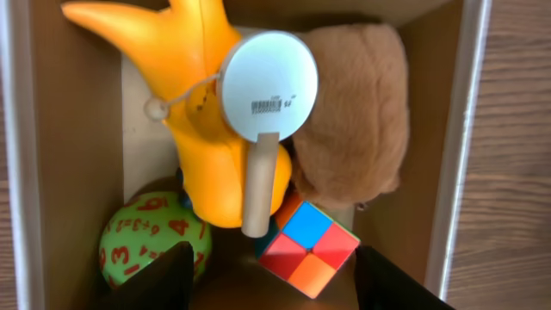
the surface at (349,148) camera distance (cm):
13.4
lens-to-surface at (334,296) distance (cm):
19.0
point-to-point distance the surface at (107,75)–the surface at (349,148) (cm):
14.9
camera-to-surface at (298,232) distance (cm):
17.3
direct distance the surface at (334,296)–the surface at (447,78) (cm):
15.1
